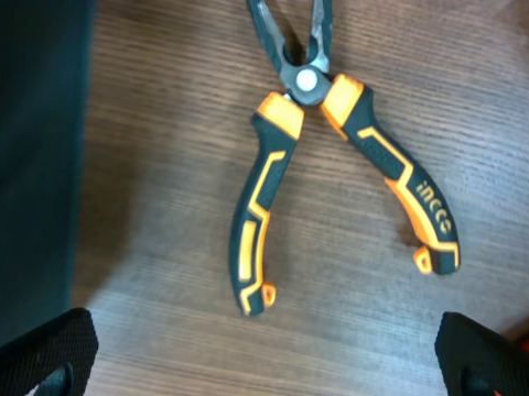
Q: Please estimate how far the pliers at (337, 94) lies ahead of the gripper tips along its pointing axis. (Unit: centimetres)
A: 7.3 centimetres
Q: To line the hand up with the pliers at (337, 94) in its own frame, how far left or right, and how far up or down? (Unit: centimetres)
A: right 2.8 centimetres, up 5.0 centimetres
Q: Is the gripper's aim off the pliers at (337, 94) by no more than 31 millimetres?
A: no
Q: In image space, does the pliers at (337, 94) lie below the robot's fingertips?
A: no
